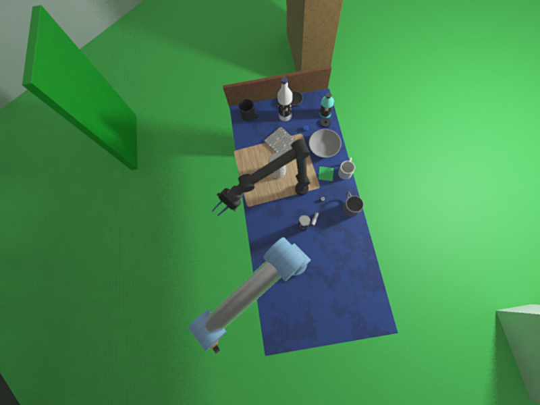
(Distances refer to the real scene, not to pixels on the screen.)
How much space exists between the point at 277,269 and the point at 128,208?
197.7 centimetres

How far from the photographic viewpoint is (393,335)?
1987 millimetres

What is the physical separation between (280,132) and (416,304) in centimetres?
156.2

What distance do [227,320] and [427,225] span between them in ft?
6.132

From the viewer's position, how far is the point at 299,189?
1.494 m

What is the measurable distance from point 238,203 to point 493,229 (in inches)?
80.90

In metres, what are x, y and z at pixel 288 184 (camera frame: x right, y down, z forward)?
(0.102, -0.098, 1.558)

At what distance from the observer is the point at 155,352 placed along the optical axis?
80.82 inches

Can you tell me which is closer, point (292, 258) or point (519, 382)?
point (292, 258)

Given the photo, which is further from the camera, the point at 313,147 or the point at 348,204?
the point at 313,147

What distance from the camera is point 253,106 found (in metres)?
1.613

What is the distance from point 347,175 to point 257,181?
0.570 meters

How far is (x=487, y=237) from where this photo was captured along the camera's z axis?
2.147 m

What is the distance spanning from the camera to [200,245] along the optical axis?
89.41 inches

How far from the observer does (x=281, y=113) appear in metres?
1.626

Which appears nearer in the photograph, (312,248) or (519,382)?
(312,248)

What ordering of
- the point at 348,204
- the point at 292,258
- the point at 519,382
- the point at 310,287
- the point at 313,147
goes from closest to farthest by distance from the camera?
the point at 292,258 < the point at 310,287 < the point at 348,204 < the point at 313,147 < the point at 519,382

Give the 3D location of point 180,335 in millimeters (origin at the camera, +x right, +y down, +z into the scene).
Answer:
(-656, 973, 2077)

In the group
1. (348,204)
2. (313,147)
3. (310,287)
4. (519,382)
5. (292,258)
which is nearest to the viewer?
(292,258)

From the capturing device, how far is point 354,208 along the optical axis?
1489 millimetres

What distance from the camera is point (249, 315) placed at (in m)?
2.087

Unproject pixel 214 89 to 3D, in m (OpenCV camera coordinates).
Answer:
(-0.536, -1.089, 2.726)

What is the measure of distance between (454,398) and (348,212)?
1526 millimetres
